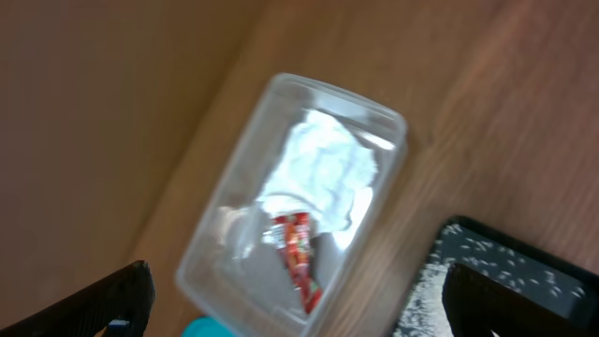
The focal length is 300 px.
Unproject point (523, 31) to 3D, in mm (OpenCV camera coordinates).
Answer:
(311, -186, 412)

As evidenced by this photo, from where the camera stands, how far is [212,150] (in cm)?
55.5

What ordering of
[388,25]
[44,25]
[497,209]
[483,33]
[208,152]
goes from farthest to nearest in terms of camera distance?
[208,152]
[388,25]
[483,33]
[497,209]
[44,25]

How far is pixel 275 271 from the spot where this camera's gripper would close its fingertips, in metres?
0.40

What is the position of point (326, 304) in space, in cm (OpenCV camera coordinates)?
(4.2, 19.6, 43.1)

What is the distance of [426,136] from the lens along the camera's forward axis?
431mm

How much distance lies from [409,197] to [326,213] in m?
0.12

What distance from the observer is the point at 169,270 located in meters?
0.54

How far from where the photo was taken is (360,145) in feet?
1.47

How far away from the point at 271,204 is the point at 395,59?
11.51 inches

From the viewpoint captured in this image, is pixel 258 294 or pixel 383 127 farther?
pixel 258 294

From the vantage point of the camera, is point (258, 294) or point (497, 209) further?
point (258, 294)

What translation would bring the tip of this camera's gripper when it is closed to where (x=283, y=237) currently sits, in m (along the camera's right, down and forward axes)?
(-0.019, 0.063, 0.327)

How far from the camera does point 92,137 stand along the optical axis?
0.42 meters

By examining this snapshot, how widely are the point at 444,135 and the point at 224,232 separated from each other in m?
0.35

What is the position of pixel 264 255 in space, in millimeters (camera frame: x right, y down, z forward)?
(-51, 139, 479)

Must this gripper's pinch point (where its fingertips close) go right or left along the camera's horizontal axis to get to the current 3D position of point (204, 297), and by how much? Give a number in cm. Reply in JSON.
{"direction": "left", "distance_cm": 12.1}

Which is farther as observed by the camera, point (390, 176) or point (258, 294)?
point (258, 294)

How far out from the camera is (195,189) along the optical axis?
0.55 m

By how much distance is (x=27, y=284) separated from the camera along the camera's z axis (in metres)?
0.43

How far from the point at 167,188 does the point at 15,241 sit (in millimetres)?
225

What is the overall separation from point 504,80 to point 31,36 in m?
0.58

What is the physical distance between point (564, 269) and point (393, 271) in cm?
19.0

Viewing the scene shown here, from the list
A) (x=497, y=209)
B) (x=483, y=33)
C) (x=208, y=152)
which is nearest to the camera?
(x=497, y=209)

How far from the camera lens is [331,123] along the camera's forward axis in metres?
0.46

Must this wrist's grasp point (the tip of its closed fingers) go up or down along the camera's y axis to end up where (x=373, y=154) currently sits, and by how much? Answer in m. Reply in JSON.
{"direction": "up", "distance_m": 0.053}

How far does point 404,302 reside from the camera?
0.40 m
